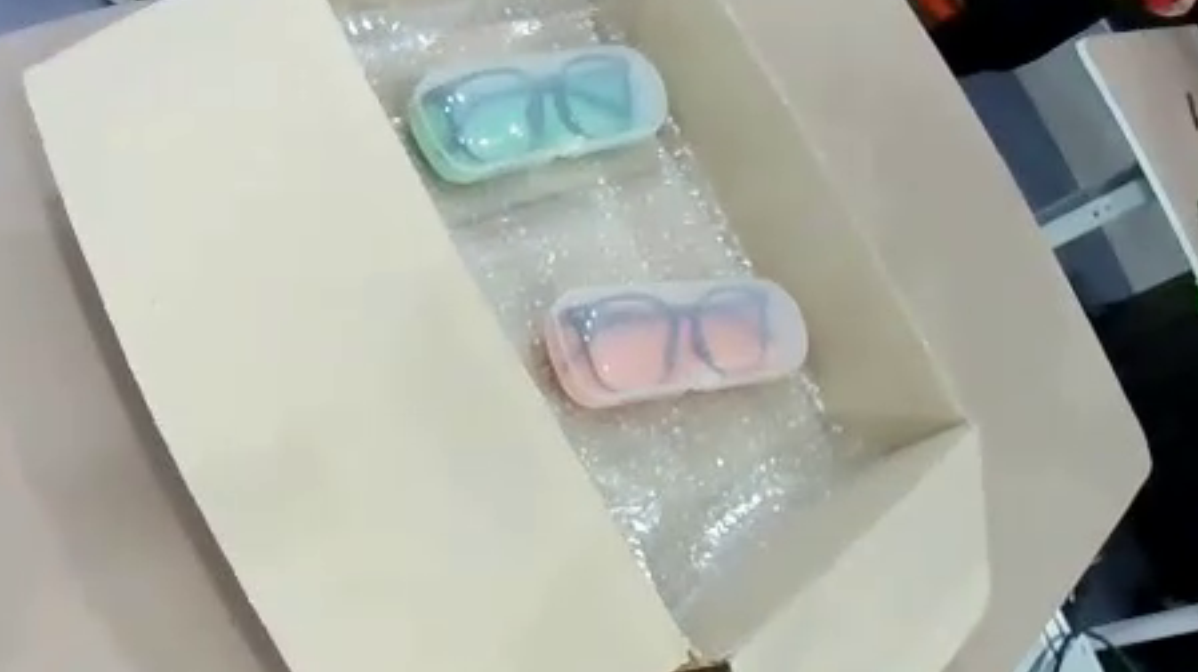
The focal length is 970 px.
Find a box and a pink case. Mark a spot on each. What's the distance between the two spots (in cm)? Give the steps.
Box: at (417, 540), depth: about 33.1 cm
Pink case: at (636, 342), depth: about 48.5 cm
Gap in the image plane: about 10.8 cm
Depth gap = 48.5 - 33.1 = 15.4 cm
Total distance = sqrt(gap in the image plane^2 + depth gap^2) = sqrt(10.8^2 + 15.4^2) = 18.8 cm
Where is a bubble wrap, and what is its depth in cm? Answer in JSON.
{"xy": [697, 473], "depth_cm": 51.5}
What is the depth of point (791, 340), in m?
0.551
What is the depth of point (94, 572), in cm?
31.4
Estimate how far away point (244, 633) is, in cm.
34.8
